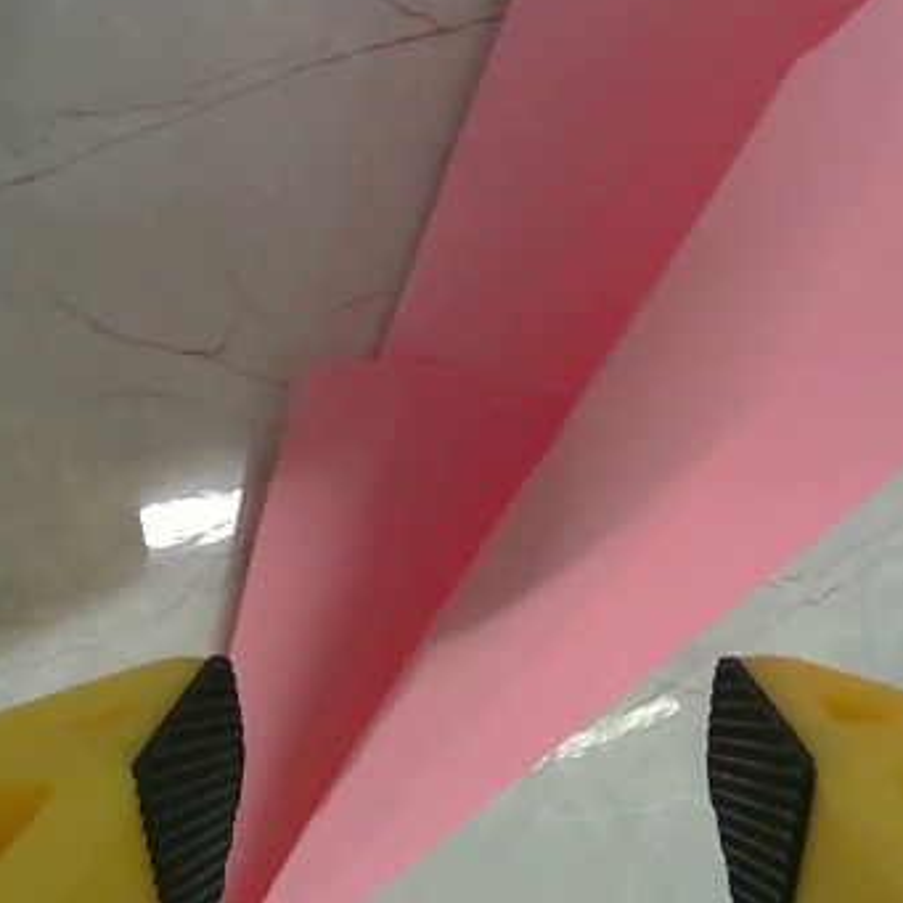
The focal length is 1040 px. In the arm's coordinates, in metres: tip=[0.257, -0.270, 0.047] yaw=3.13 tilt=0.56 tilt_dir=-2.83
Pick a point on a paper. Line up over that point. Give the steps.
Paper: at (695, 266)
Going straight down, the gripper lands at: (343, 573)
Offset right in the picture ≈ 0.048 m
Offset up in the picture ≈ 0.030 m
Picture right, in the arm's axes = (cos(yaw), sin(yaw)) = (cos(3.13), sin(3.13)) = (-1.000, 0.012)
Picture up, in the arm's axes = (-sin(yaw), cos(yaw)) = (-0.012, -1.000)
Move = offset right · picture right + offset up · picture up = 0.048 · (-1.000, 0.012) + 0.030 · (-0.012, -1.000) = (-0.048, -0.029) m
Goal = tip + move = (0.257, -0.270) + (-0.048, -0.029) = (0.209, -0.299) m
Length of the move = √((-0.048)² + (-0.029)²) = 0.056 m
Lined up to begin with (within 0.02 m)? 0.056 ≥ 0.02, so no
